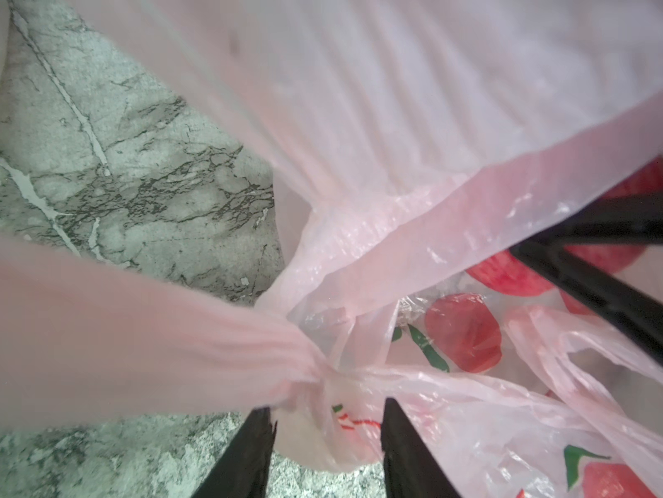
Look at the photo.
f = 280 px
Relative to the surface at (158, 465), how far back does the surface at (178, 81) sit? Answer in a sentence. Answer: That's about 3.3 cm.
Can you tell how far the surface at (1, 118) is from the camera? Tell me briefly. Answer: Roughly 17.9 cm.
When you look at this picture and think about how far things are from the camera, which would you say is nearer, the surface at (145, 273) or the surface at (132, 57)? Answer in a sentence. Answer: The surface at (145, 273) is closest.
How far is it from the surface at (1, 118) over to the surface at (158, 465)? Answer in a sentence. Answer: The distance is about 23.2 cm.
